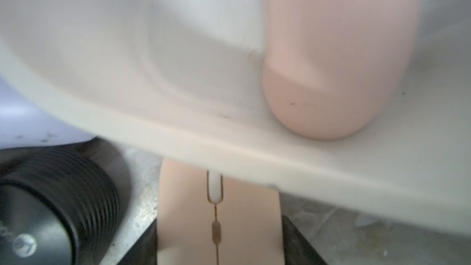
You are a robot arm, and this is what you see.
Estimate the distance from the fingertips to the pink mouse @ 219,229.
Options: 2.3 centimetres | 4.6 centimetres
2.3 centimetres
